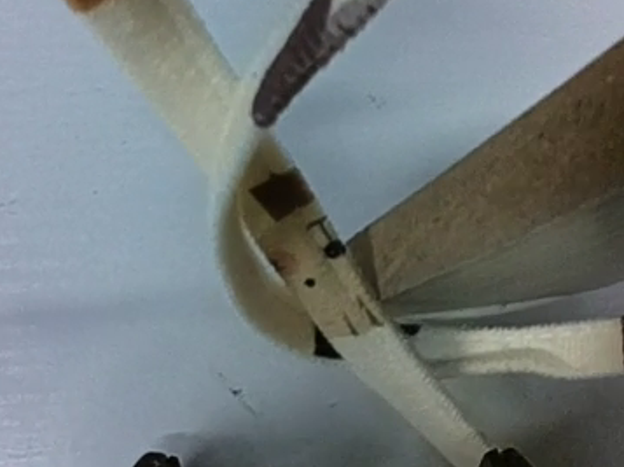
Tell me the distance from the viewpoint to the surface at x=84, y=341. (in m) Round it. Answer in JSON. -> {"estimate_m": 0.11}
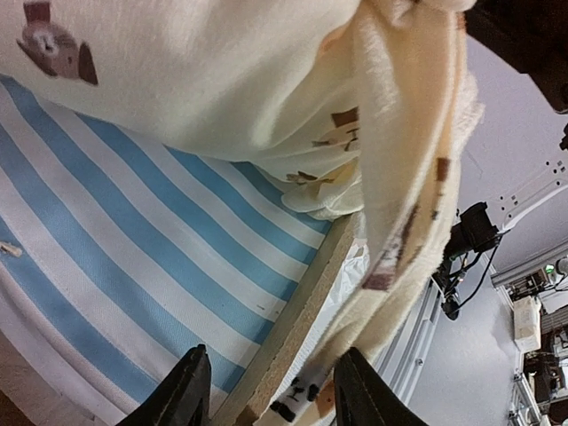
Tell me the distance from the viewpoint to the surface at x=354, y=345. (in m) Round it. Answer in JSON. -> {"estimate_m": 0.09}
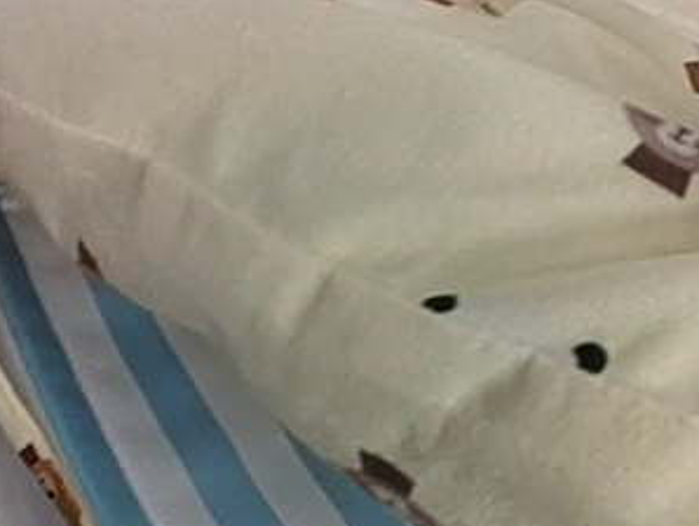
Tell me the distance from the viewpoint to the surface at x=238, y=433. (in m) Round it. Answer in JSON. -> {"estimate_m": 0.27}
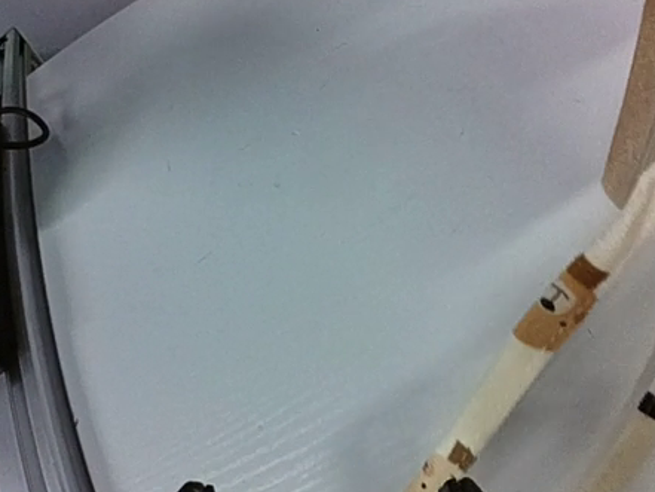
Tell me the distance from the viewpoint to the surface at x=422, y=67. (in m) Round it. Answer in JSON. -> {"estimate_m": 0.23}
